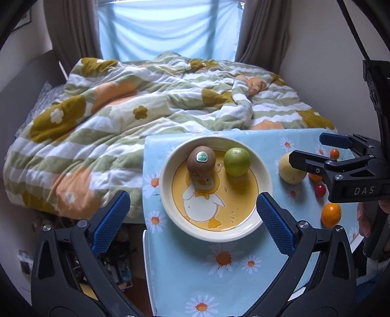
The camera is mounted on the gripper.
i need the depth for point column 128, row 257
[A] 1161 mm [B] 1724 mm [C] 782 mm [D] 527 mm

D

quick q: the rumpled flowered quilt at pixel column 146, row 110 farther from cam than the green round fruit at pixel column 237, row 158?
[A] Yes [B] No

A

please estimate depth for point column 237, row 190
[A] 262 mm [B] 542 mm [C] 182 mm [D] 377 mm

A

